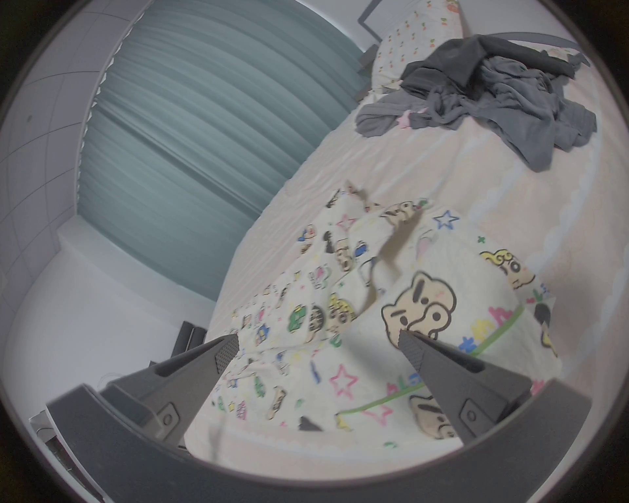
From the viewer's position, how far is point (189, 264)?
5.930 ft

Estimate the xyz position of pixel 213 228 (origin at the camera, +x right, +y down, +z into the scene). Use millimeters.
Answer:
(-1041, -239, 1596)

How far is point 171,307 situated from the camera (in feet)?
5.768

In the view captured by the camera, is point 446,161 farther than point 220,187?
No

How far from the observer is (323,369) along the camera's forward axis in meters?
0.156

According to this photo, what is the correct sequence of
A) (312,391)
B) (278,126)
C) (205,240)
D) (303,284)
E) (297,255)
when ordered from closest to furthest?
(312,391)
(303,284)
(297,255)
(278,126)
(205,240)

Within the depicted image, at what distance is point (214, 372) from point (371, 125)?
0.589 metres

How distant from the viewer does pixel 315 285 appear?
0.850ft

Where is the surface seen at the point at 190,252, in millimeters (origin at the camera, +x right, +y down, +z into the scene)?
(-1442, 14, 1716)

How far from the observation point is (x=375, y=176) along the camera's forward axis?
0.985 ft

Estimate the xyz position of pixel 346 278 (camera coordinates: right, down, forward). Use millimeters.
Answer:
(37, 30, 190)

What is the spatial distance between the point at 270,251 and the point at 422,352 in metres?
0.559

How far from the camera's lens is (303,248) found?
0.317 m

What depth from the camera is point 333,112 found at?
44.69 inches

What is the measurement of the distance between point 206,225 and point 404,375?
1911 mm

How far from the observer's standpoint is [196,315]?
195.5cm

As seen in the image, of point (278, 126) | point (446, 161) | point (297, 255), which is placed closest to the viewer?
point (446, 161)

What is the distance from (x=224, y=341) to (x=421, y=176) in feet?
0.952

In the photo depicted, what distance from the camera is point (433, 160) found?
0.204 m

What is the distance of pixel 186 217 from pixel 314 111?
61.68 inches

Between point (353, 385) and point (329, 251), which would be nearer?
point (353, 385)

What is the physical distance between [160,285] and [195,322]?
693mm

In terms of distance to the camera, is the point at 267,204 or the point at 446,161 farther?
the point at 267,204
